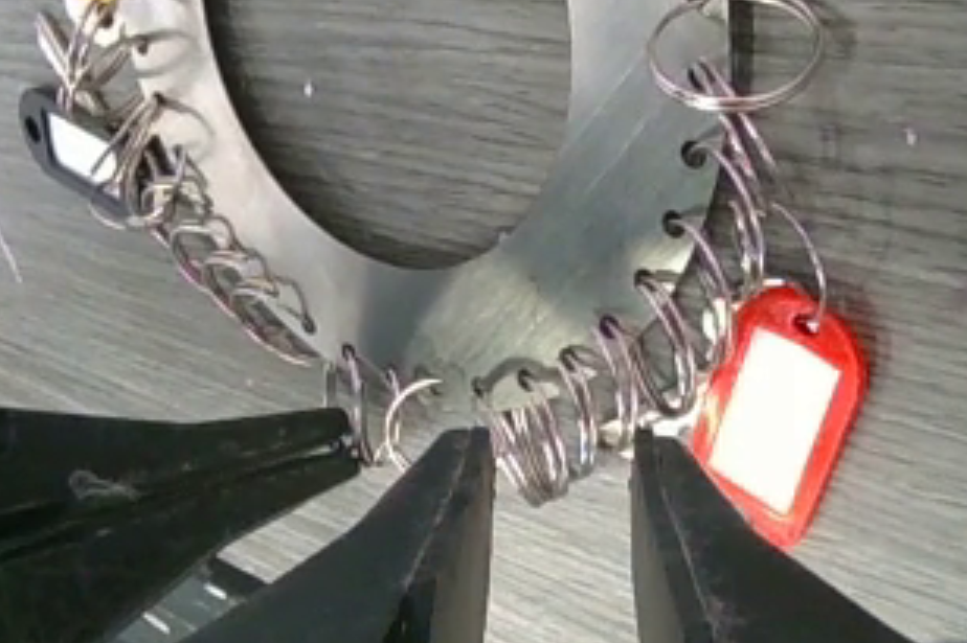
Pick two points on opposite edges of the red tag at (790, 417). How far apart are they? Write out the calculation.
Actual span: about 2.2 cm
Opposite edges: (712, 384), (844, 440)
Span in the image = sqrt((844 - 712)^2 + (440 - 384)^2) = 143 px
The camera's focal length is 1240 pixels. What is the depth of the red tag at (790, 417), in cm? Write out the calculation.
Depth = focal length * actual span / span in the image = 1240 * 2.2 / 143 = 19.1 cm
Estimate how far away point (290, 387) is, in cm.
26.5
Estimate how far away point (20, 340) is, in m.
0.338
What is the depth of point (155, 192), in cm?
26.5
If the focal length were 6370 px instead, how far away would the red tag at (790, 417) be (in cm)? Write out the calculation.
Depth = focal length * actual span / span in the image = 6370 * 2.2 / 143 = 98.0 cm
